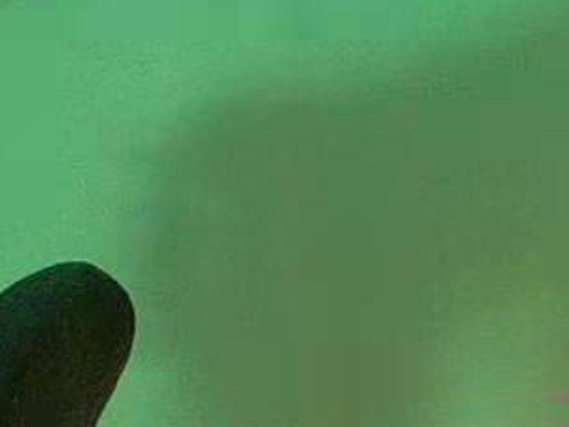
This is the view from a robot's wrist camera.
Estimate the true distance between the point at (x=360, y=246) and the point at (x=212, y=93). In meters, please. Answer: I'd say 0.075 m.
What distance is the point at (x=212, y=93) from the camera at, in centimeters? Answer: Roughly 23.4 cm from the viewpoint.
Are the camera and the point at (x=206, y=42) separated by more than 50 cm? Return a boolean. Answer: false
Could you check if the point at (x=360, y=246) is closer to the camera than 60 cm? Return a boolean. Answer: true
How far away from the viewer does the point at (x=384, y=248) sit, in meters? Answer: Depth: 0.268 m.
